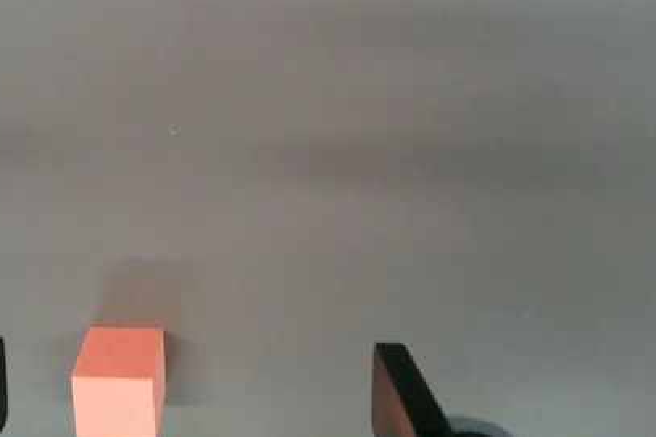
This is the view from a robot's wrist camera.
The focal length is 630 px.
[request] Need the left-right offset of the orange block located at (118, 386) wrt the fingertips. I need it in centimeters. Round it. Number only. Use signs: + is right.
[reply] -7
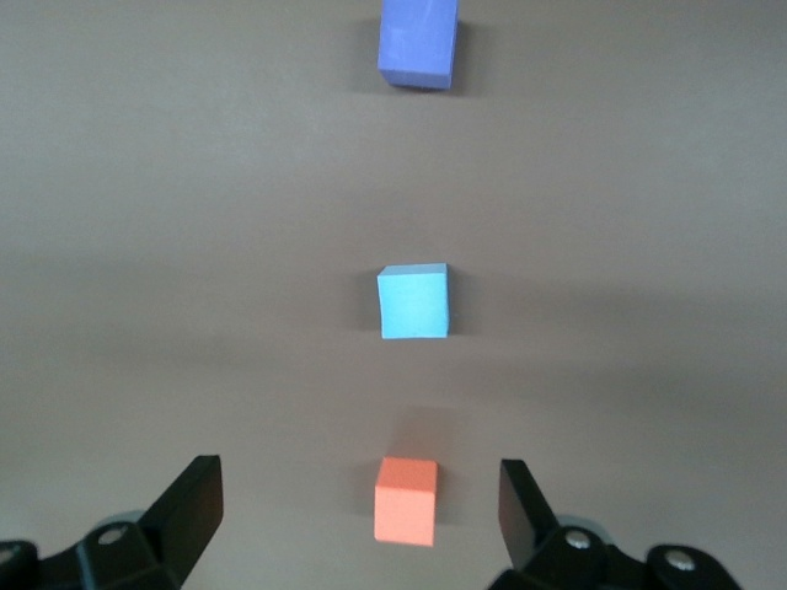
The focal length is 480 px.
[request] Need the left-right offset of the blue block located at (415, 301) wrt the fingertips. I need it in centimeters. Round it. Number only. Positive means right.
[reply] +3
